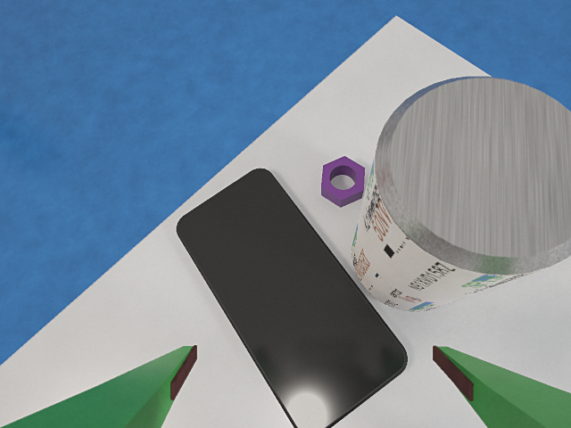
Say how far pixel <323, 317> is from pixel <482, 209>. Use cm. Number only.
12.4

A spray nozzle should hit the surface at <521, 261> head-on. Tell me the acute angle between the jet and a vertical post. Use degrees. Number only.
45

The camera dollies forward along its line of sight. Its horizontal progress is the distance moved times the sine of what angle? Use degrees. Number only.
20

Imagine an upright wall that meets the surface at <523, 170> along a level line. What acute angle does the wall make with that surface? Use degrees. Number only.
90

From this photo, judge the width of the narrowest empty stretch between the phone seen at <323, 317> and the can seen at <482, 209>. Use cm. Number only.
0.3

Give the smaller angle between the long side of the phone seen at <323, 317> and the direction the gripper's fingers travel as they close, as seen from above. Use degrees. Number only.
55

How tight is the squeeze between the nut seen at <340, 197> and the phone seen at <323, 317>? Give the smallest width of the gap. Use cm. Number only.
1.8

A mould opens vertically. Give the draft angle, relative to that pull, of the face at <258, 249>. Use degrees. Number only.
90

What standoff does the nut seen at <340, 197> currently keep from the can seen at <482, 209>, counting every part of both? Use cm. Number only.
1.1

